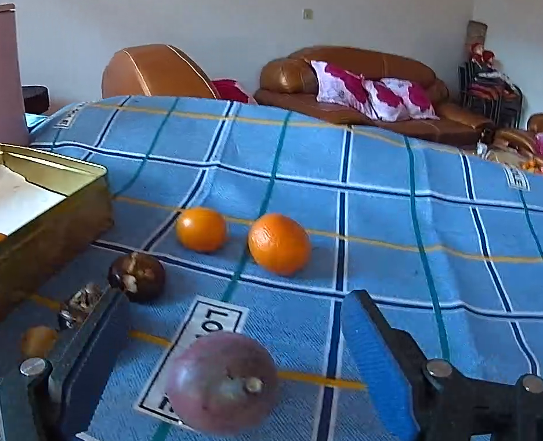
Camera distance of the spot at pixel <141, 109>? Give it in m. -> 0.440 m
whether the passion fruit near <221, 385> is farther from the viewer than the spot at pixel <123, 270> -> nope
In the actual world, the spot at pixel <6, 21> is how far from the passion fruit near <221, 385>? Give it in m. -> 0.495 m
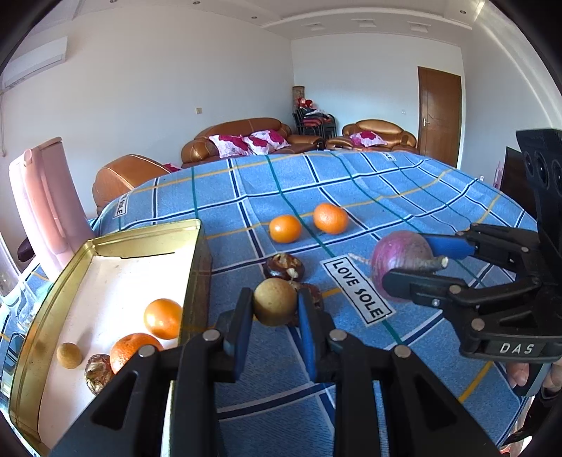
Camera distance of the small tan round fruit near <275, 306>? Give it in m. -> 0.105 m
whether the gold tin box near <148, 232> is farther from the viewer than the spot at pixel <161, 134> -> nope
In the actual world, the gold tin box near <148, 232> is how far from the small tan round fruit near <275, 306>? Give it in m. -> 0.212 m
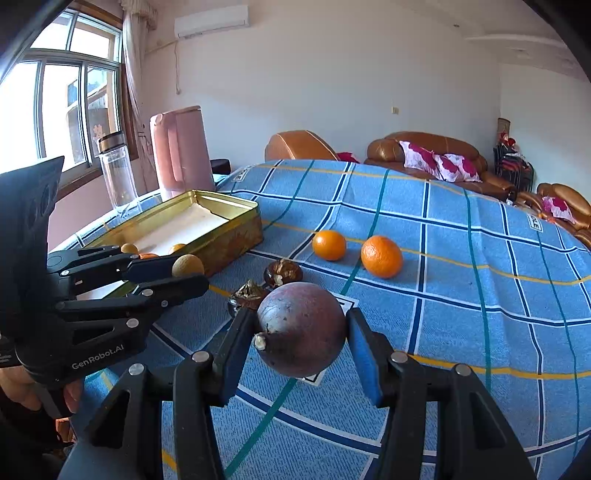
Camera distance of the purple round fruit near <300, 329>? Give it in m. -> 0.097 m
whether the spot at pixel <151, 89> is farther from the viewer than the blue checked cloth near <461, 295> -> yep
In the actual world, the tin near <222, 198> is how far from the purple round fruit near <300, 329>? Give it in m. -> 0.304 m
